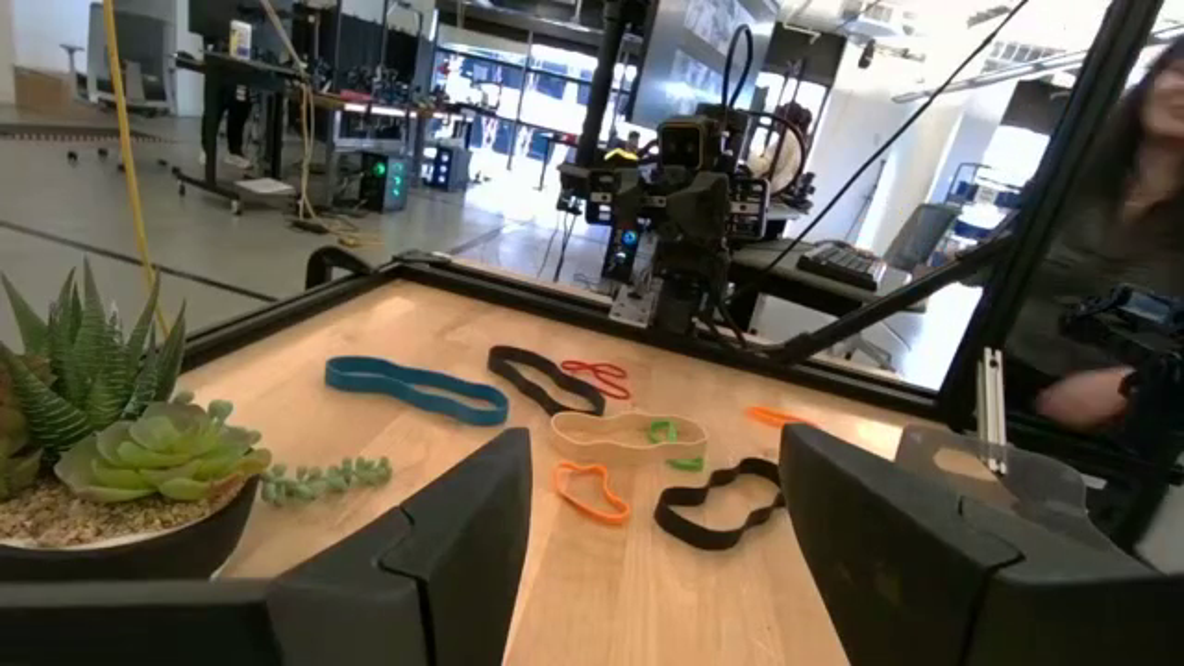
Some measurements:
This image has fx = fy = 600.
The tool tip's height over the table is 19.1 centimetres.
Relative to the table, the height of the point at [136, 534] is 6.4 centimetres.
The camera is 24.4 centimetres above the table.
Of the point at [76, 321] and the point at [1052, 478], the point at [76, 321] is higher.
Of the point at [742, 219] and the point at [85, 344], the point at [742, 219] is higher.
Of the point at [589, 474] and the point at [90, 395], the point at [90, 395] is higher.
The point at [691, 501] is 0.0 centimetres above the table.
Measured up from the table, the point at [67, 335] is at 11.7 centimetres.
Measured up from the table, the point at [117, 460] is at 8.0 centimetres.
